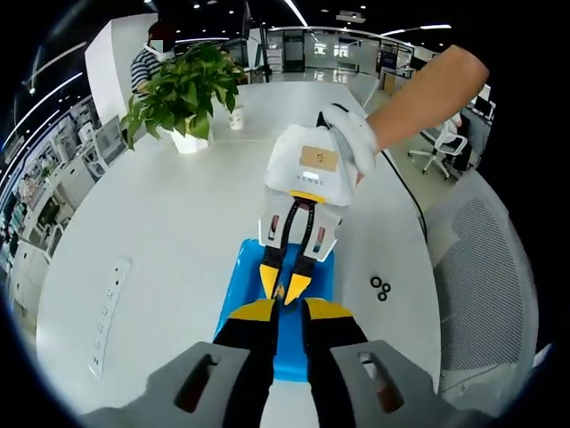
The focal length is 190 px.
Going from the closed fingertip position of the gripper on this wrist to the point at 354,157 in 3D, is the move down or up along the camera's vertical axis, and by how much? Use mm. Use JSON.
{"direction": "up", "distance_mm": 98}

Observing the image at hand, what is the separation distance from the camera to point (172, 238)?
315 mm

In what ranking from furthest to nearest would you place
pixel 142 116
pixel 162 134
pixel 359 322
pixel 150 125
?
pixel 162 134
pixel 150 125
pixel 142 116
pixel 359 322

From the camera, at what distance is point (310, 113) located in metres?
0.699

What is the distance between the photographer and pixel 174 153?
1.781ft

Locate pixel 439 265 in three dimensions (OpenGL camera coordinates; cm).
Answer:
(28.4, -9.6, -25.9)

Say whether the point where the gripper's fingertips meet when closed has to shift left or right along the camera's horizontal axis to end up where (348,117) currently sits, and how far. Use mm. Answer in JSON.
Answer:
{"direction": "right", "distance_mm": 38}

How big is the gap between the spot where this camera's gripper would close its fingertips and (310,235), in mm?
85

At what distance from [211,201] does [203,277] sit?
0.173 m

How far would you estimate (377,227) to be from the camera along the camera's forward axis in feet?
1.035

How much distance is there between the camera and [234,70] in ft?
1.306

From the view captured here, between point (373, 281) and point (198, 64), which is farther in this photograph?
point (198, 64)

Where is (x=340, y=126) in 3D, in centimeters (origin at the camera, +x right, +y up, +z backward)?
(3.6, 6.1, -11.7)

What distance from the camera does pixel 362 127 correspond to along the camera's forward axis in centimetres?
11.1

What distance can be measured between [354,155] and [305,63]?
651.9cm

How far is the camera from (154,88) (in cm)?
32.7

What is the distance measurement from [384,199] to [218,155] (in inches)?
17.73

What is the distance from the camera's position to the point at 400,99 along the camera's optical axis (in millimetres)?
167

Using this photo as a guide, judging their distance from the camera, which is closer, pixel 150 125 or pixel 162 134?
pixel 150 125

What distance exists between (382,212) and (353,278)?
0.155 m

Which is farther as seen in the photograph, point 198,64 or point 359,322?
point 198,64

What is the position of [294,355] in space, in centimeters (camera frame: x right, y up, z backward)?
(0.7, -17.8, -18.8)

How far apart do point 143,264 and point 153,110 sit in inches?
15.49

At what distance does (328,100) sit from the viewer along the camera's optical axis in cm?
85.5

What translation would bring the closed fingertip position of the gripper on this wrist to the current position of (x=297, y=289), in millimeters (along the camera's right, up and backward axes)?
(6, -24, -79)

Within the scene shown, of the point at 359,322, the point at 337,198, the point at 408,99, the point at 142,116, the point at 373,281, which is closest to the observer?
the point at 337,198

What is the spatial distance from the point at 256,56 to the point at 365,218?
1.765 metres
